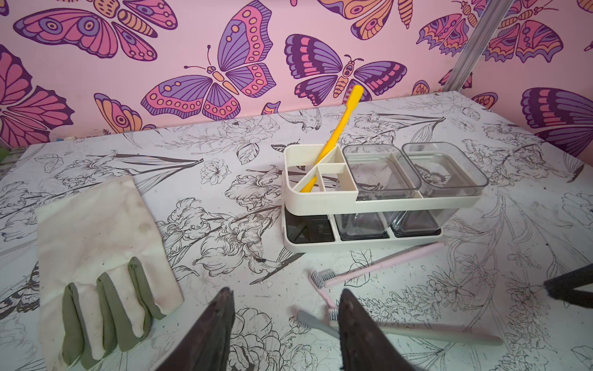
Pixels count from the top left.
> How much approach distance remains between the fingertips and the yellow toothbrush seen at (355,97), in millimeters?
196 millimeters
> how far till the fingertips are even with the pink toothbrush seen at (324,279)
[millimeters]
122 millimeters
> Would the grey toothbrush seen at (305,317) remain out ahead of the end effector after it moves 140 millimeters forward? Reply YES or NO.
NO
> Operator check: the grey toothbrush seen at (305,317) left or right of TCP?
right
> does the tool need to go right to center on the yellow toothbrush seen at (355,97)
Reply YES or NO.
YES
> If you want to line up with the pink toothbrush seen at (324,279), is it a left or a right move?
right
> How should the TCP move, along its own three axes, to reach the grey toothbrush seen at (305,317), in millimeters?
22 millimeters right / 147 millimeters down / 83 millimeters forward
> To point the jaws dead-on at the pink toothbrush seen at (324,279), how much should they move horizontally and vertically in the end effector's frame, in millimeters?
48 millimeters right / 136 millimeters down
